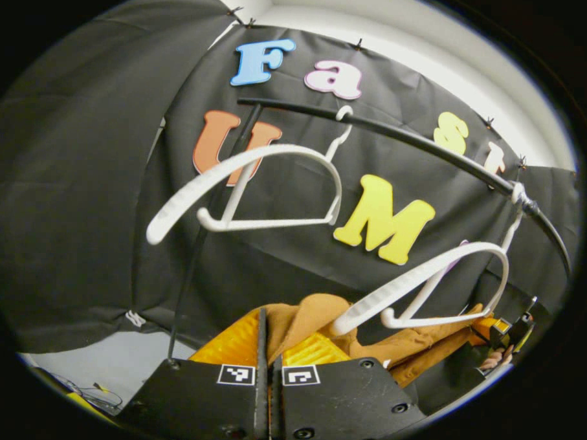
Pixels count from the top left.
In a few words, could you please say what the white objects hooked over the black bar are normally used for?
Hanging up clothes

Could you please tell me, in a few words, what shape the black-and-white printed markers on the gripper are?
Roughly square

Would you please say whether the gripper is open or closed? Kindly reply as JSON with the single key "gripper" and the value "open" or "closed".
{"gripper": "closed"}

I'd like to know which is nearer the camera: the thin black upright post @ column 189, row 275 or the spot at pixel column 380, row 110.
The thin black upright post @ column 189, row 275.

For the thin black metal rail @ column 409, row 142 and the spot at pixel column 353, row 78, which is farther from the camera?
The spot at pixel column 353, row 78.

